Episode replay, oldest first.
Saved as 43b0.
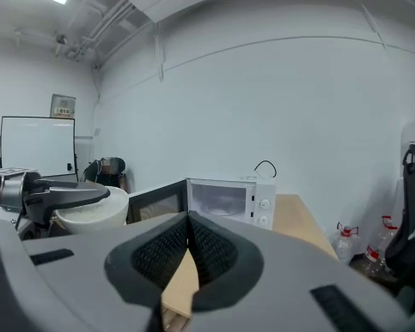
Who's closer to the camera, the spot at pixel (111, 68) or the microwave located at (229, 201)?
The microwave located at (229, 201).

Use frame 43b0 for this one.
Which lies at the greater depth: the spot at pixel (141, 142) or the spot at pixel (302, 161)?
The spot at pixel (141, 142).

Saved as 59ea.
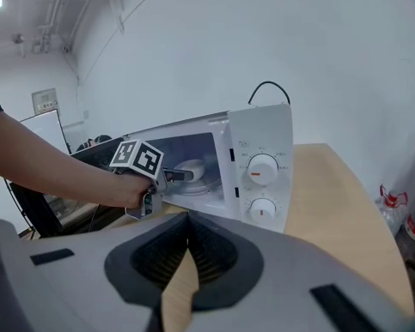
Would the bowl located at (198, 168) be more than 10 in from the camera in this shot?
Yes.

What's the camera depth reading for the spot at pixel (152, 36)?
Approx. 23.9 in.

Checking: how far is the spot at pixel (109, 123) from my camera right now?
Approx. 50.4 in.

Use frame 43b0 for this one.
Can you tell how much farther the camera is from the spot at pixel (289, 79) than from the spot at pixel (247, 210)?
Approx. 10.5 in.

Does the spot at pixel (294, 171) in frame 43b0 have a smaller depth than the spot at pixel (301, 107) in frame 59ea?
No.

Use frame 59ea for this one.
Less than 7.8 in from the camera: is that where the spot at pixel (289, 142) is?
Yes.

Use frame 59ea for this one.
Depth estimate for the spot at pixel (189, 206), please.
Approx. 13.4 in.

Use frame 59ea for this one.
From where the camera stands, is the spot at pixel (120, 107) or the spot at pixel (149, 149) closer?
The spot at pixel (149, 149).

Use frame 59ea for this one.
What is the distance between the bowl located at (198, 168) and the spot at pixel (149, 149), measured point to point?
Approx. 6.4 in.

